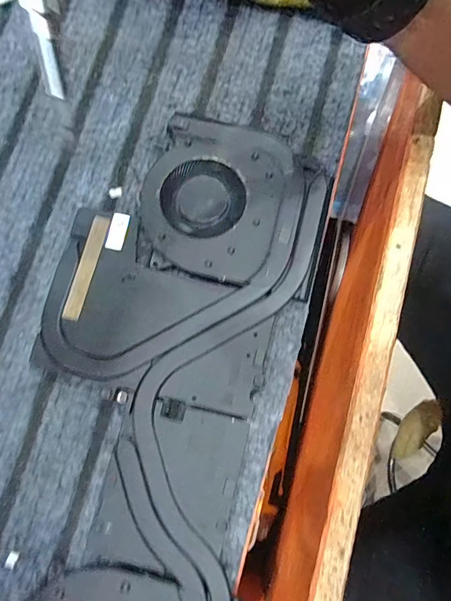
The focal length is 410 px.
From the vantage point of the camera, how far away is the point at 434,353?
20.26 inches

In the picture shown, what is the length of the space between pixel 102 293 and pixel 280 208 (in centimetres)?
11.1

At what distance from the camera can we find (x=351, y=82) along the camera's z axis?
0.934 ft

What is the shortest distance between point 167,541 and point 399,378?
0.865 metres

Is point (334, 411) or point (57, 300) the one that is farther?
point (334, 411)

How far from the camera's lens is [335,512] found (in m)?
0.205

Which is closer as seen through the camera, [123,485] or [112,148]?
[123,485]

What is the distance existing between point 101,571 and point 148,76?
29.0cm

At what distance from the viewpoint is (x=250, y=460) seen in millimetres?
211

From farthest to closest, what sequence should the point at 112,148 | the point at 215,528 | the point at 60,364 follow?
1. the point at 112,148
2. the point at 60,364
3. the point at 215,528

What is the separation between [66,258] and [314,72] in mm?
195

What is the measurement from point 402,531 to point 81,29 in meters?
0.541

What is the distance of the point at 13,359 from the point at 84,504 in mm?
90

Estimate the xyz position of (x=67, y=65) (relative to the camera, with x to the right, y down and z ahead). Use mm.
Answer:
(-98, -144, 291)

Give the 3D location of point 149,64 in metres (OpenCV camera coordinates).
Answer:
(-0.047, -0.146, 0.292)

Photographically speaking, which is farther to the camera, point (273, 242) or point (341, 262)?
point (341, 262)

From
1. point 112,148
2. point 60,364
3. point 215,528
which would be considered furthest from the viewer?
point 112,148

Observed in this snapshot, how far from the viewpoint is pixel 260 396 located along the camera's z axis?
223 millimetres

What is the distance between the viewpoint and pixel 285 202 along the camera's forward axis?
0.245 meters

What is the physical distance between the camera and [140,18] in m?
0.305

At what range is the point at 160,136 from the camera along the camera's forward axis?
10.78 inches

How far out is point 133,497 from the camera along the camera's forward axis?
19.7 centimetres

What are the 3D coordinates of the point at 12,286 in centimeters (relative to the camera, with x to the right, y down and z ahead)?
(-12.2, -0.5, 24.6)
